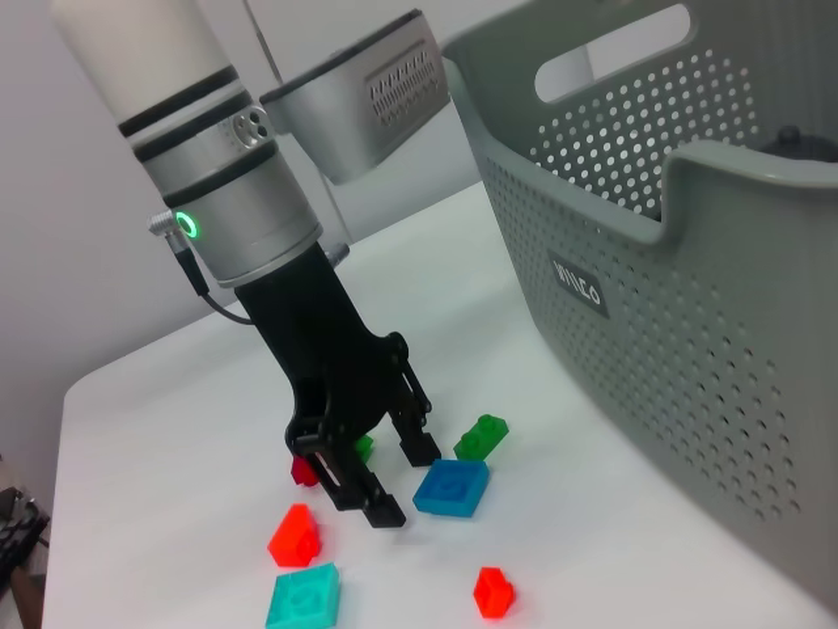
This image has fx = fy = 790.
<question>If the camera rolled a half turn around its lens axis, which side of the image would the grey perforated storage bin located at column 688, row 308 be on, left or right?
1: left
2: right</question>
<answer>1: left</answer>
<question>Loading items starting from the right side of the image, is the small red block located at column 295, row 544 loaded before or after the blue block located at column 452, row 488?
1: after
2: before</question>
<answer>1: after</answer>
<question>Would the grey perforated storage bin located at column 688, row 308 be on the left or right hand side of a person facing the camera head-on?
1: left
2: right</question>
<answer>1: left</answer>
<question>In a mirror-image copy of this photo, is the small green block located at column 478, row 442 to the right or left of the small red block located at column 295, row 544?
1: right
2: left</question>
<answer>2: left</answer>
